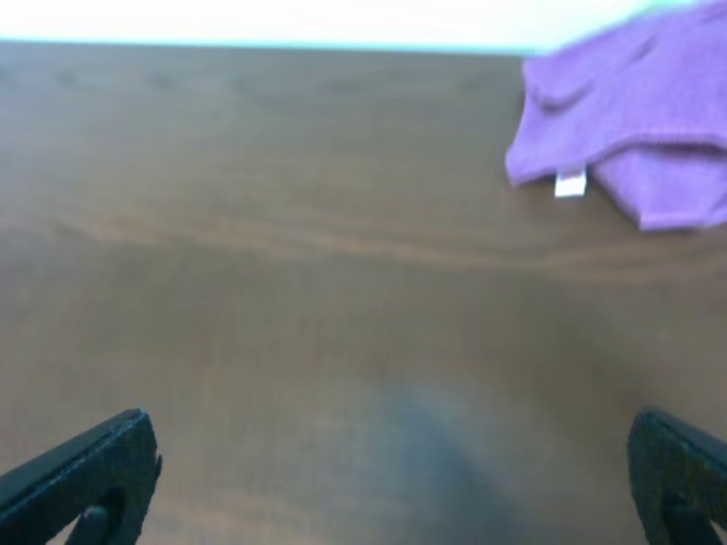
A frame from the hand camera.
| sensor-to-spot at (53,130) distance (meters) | 0.467 |
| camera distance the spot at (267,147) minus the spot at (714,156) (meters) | 0.109 |
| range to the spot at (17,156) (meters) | 0.437 |
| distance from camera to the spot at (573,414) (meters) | 0.235 |
